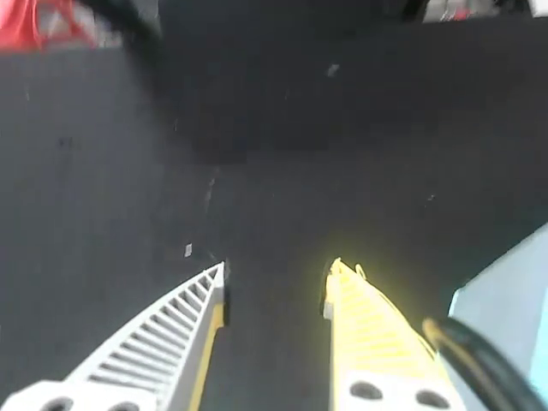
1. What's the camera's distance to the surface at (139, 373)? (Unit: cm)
8.1 centimeters
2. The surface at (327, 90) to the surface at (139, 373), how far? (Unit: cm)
36.2 centimeters
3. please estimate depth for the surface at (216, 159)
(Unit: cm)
39.4 centimeters
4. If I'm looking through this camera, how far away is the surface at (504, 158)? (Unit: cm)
35.0 centimeters
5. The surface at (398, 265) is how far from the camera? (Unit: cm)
33.6 centimeters
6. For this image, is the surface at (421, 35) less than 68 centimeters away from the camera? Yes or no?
Yes
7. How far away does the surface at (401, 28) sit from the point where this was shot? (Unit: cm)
40.8 centimeters
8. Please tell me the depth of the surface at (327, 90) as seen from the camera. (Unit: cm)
39.9 centimeters
